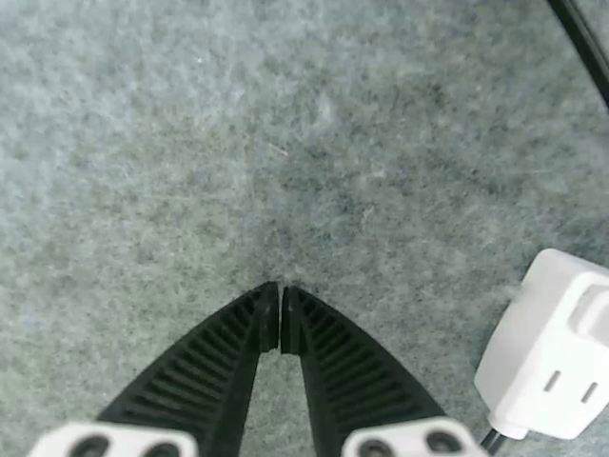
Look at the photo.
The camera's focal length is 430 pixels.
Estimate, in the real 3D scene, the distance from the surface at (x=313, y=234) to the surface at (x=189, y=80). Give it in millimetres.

The vector from the surface at (x=313, y=234) to the surface at (x=189, y=80) has a length of 52 mm.

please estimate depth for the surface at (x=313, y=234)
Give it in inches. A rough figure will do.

The surface at (x=313, y=234) appears at a camera distance of 5 in.

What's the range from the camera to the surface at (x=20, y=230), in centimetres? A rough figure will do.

The z-distance from the camera to the surface at (x=20, y=230) is 12 cm.

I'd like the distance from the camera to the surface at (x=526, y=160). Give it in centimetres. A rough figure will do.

Looking through the camera, the surface at (x=526, y=160) is about 12 cm away.

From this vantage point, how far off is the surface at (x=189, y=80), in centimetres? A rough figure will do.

From where the picture was taken, the surface at (x=189, y=80) is about 11 cm away.

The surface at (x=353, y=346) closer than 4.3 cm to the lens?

No

